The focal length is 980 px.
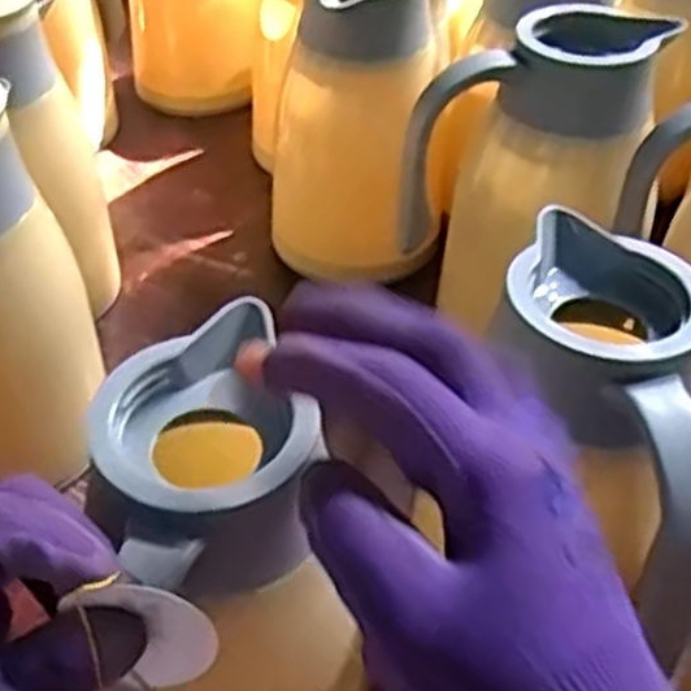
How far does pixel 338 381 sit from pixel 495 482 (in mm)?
53

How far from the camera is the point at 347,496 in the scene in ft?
0.869

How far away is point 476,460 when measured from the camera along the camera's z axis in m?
0.258

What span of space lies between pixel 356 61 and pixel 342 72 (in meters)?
0.014

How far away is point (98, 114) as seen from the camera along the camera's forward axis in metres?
0.915

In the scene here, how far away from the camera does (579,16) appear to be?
0.634 m

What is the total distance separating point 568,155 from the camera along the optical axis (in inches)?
25.29

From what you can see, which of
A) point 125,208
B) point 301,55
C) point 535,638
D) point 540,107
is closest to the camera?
point 535,638

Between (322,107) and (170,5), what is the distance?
12.04 inches

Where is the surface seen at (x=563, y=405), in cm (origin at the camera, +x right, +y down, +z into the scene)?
(9.1, 2.5, 42.2)

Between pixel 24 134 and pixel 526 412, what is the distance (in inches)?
18.34

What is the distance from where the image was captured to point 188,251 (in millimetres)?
817

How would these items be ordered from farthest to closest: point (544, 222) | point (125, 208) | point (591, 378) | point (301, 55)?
point (125, 208)
point (301, 55)
point (544, 222)
point (591, 378)

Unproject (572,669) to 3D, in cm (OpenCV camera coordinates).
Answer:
(5.4, 7.7, 24.0)

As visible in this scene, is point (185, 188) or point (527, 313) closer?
point (527, 313)

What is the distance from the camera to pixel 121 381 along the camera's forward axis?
365 millimetres

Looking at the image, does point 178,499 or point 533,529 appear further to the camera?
point 178,499

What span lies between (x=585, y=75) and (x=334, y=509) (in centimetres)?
43.7

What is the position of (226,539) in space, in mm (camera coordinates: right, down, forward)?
(-41, 66, 334)

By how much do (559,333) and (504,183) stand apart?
0.274 meters

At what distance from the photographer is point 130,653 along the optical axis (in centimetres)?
28.4

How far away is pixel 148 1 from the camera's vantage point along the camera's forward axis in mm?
947

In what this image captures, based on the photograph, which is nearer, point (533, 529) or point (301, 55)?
point (533, 529)
